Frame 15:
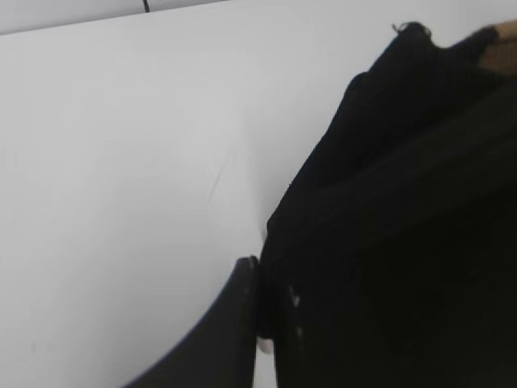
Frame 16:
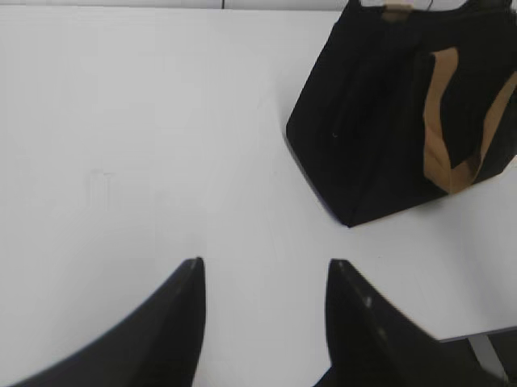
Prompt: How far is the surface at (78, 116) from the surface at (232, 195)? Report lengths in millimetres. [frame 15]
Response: 131 millimeters

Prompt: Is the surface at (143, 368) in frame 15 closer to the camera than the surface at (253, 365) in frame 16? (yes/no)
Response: Yes

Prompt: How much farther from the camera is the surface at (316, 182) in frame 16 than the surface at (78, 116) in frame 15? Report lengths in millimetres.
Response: 96 millimeters

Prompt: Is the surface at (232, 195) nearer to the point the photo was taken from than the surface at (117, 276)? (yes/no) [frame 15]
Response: No

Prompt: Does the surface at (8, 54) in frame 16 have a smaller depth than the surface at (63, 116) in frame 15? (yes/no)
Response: No

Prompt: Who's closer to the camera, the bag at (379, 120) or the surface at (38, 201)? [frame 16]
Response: The bag at (379, 120)

